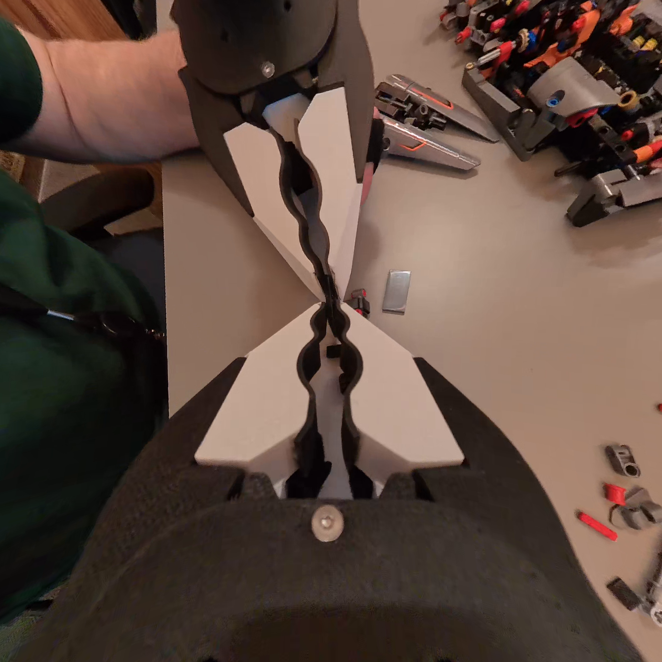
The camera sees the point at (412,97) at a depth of 22.9 centimetres.
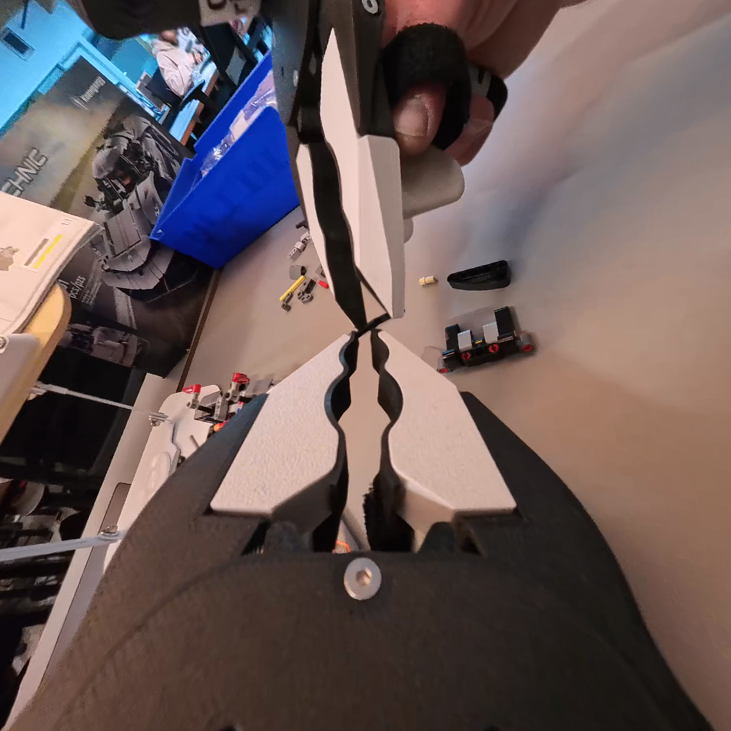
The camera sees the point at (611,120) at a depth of 19.3 centimetres.
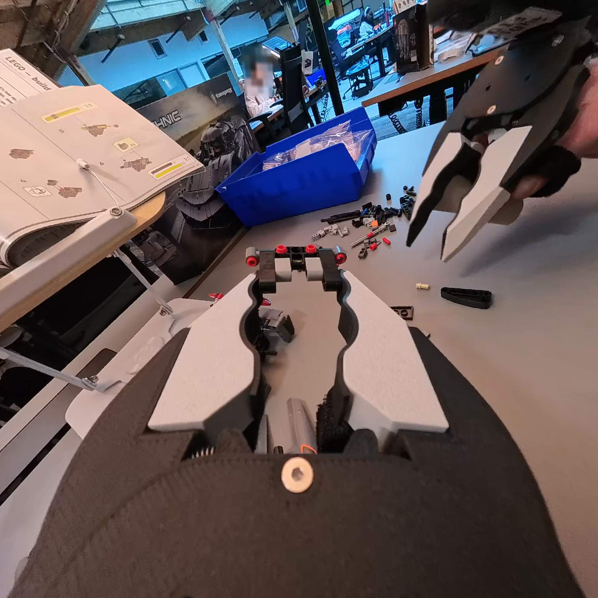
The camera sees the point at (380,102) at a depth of 150.9 centimetres.
